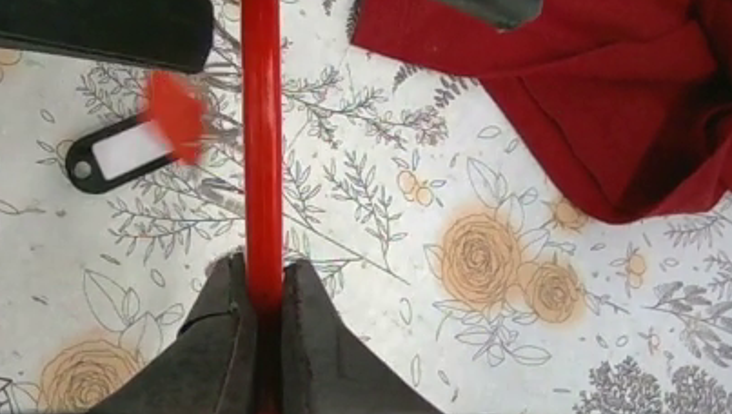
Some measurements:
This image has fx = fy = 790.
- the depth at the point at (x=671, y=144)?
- 0.399m
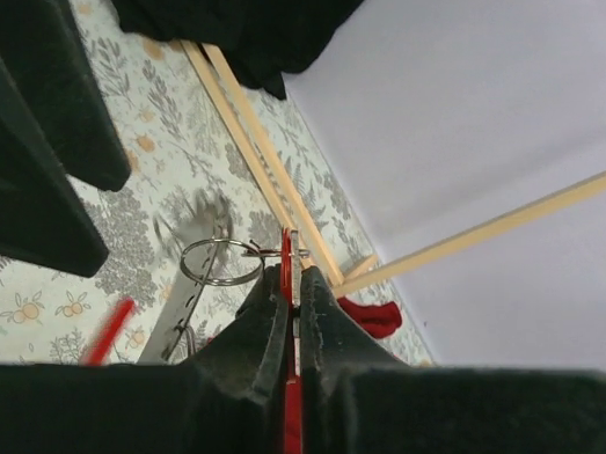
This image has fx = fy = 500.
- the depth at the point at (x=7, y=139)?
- 0.109m
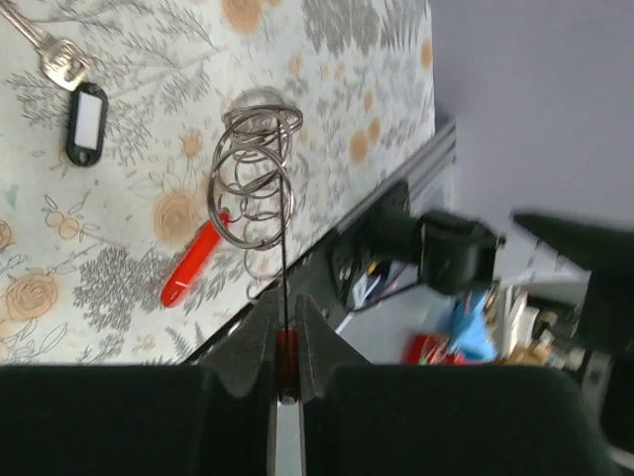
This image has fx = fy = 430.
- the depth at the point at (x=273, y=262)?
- 0.406m
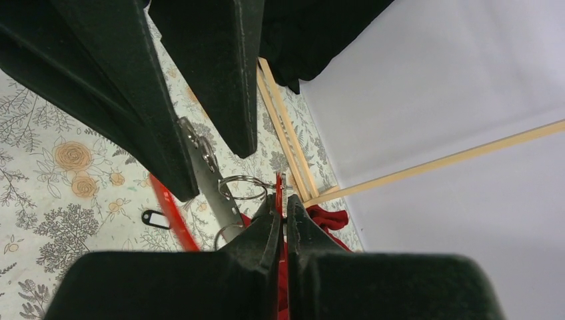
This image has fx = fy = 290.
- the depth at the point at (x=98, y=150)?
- 0.382m
